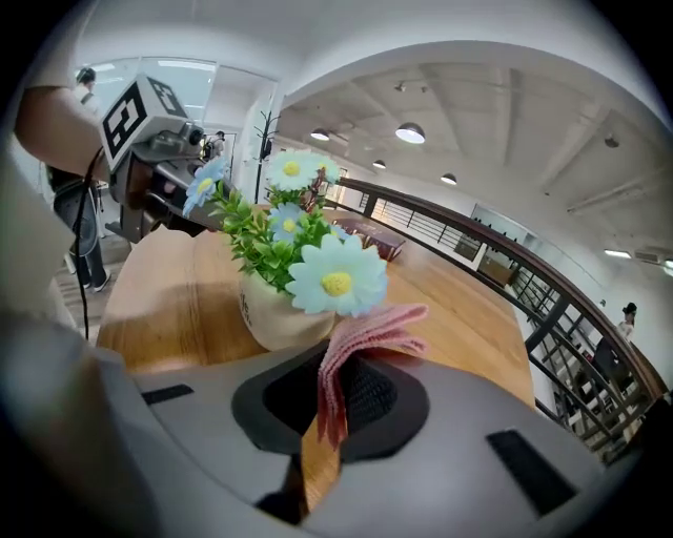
**Question:** What's the z-distance of pixel (367,371) from the camera (metres)? Just the number.
**Answer:** 0.07

**Question:** camera to pixel (407,252) distance pls
I need it in metres. Just the number.
**Answer:** 0.56

**Question:** What is the Euclidean distance between pixel (414,284) and pixel (367,371) (metres)? Just the number.
**Answer:** 0.32

**Question:** the depth at pixel (354,158) (metres)? Just the number.
**Answer:** 5.26

